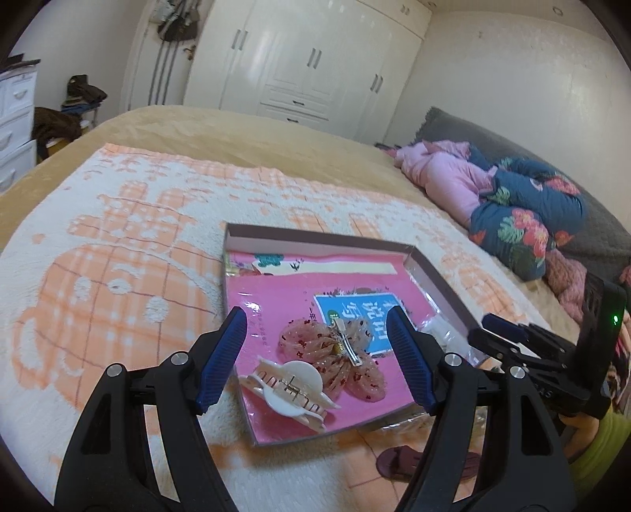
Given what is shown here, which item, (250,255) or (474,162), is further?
(474,162)

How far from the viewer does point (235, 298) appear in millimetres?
229

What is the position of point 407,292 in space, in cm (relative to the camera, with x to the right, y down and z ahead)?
(13.7, 6.2, 33.7)

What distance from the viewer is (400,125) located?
2.500 m

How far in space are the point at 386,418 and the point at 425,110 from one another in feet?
9.291

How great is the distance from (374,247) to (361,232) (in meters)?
0.075

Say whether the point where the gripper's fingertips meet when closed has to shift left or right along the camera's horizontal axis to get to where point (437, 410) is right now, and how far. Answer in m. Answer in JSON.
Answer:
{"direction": "right", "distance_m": 0.039}

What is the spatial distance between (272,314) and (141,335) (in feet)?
0.415

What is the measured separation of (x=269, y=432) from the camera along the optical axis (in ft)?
0.443

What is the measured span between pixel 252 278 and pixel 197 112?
123.3 centimetres

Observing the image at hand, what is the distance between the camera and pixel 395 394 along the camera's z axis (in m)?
0.193

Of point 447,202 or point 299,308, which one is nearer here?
point 299,308

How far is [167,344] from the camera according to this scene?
16.1 cm

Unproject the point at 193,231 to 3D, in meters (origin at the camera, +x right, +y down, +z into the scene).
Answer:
(-0.155, -0.025, 0.282)

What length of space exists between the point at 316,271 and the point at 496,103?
90.20 inches

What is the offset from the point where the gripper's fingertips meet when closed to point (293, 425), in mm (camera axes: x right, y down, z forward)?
(-16, 93, 14)

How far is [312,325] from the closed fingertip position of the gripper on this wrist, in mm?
79

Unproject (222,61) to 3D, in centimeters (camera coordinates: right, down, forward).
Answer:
(-90.5, -184.9, 170.4)

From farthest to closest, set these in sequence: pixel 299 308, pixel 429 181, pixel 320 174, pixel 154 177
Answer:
pixel 429 181, pixel 320 174, pixel 154 177, pixel 299 308

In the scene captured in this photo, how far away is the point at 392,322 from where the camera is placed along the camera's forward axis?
0.350 ft

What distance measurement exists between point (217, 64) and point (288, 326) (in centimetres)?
258.4

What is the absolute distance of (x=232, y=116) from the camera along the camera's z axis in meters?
1.115

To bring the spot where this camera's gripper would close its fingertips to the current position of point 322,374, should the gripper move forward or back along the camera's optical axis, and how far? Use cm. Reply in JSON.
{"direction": "forward", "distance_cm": 4.2}

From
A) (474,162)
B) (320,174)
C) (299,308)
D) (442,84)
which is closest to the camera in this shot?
(299,308)

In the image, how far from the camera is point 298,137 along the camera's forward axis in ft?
3.560

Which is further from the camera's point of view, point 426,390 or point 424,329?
point 424,329

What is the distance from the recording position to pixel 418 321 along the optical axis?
290mm
